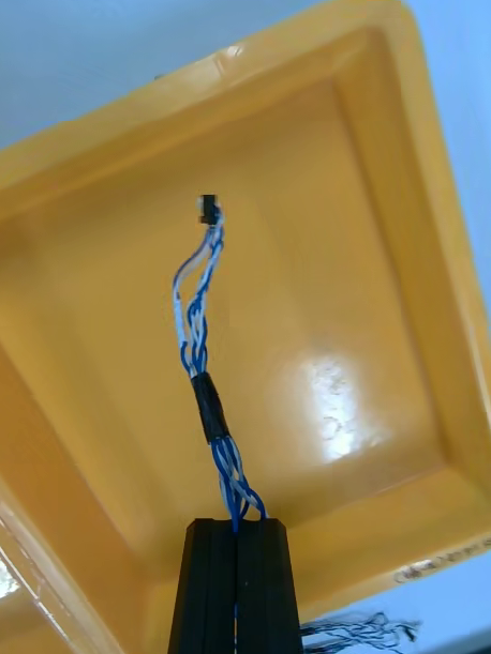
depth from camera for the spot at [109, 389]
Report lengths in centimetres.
29.6
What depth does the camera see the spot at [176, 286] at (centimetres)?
27.8
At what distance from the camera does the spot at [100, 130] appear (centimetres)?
19.4
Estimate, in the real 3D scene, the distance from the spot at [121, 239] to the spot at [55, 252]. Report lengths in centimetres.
4.3
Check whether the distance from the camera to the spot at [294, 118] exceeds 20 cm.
yes
